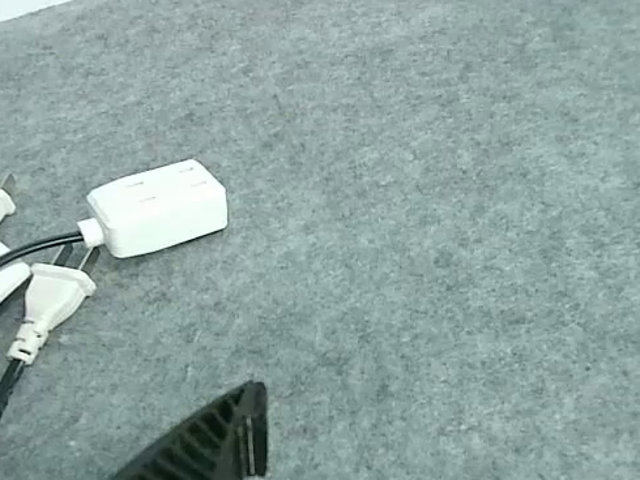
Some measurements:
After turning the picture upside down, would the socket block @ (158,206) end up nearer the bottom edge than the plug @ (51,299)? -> yes
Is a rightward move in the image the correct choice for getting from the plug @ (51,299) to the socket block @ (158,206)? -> yes
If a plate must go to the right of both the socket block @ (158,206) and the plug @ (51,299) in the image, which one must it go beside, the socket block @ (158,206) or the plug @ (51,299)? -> the socket block
